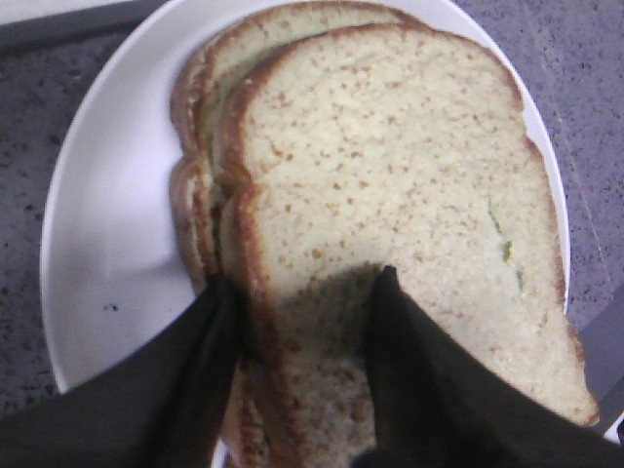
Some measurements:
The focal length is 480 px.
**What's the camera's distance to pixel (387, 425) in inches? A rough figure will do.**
4 inches

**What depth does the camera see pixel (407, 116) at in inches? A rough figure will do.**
5 inches

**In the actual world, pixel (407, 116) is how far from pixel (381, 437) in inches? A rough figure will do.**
3 inches

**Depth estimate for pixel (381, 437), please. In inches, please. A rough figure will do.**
4 inches

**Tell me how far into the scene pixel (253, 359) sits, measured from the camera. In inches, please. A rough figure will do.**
5 inches

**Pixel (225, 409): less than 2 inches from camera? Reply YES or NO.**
NO

